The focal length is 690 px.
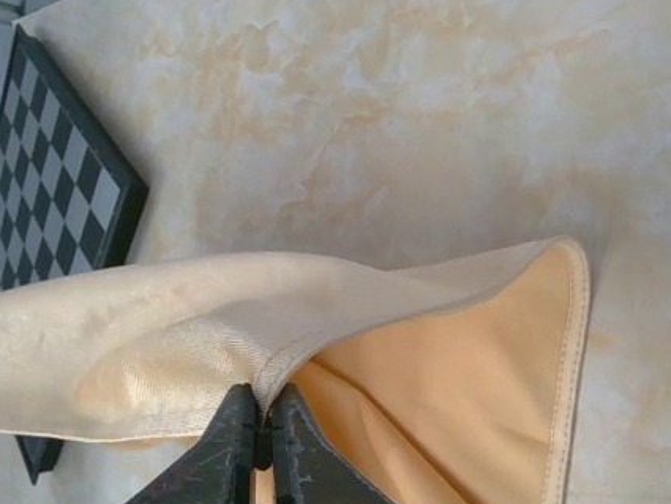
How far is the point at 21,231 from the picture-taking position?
63.0 centimetres

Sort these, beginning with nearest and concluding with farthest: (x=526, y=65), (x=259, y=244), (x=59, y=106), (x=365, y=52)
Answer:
(x=526, y=65) < (x=365, y=52) < (x=259, y=244) < (x=59, y=106)

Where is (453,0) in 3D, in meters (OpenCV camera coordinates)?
(0.050, -0.107, 0.305)

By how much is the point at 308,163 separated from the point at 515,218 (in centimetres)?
12.9

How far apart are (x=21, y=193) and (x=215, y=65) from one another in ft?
0.989

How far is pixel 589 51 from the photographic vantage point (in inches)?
10.17

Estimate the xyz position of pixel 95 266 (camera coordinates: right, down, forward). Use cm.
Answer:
(-18.2, 1.1, 50.5)

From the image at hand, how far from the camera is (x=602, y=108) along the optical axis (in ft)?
0.831

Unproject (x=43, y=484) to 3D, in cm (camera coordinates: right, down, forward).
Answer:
(-28.1, 22.3, 62.2)

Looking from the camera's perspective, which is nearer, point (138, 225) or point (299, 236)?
point (299, 236)

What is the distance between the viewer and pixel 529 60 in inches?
10.85

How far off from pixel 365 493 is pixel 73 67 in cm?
60.9

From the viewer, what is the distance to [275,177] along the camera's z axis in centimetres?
38.7

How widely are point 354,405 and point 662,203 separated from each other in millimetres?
156

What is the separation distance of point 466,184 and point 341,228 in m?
0.076

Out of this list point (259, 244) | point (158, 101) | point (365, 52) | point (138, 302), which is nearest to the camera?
point (138, 302)

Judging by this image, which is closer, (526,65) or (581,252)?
(581,252)

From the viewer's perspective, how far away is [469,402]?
28.3cm

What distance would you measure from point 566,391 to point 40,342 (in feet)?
0.611

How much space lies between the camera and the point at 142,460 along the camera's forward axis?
48.4 centimetres

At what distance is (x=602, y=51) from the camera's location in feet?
0.837

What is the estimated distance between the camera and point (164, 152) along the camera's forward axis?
481 millimetres

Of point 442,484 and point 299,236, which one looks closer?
point 442,484
